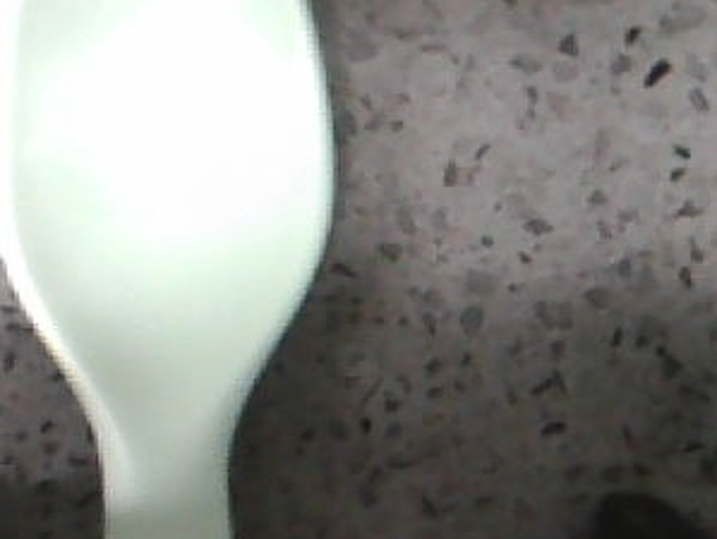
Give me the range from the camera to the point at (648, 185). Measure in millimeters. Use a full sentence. Looking through the camera, the point at (648, 185) is about 123 millimeters away.
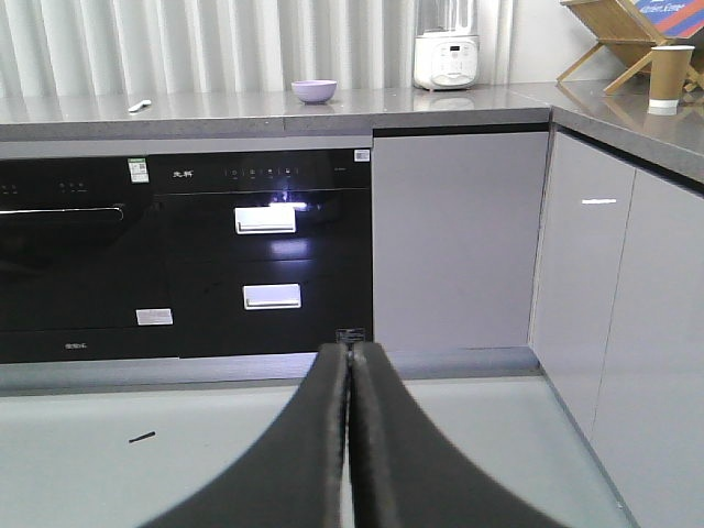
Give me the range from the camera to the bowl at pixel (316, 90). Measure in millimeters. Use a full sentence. Looking through the camera, the bowl at pixel (316, 90) is about 1579 millimeters away.
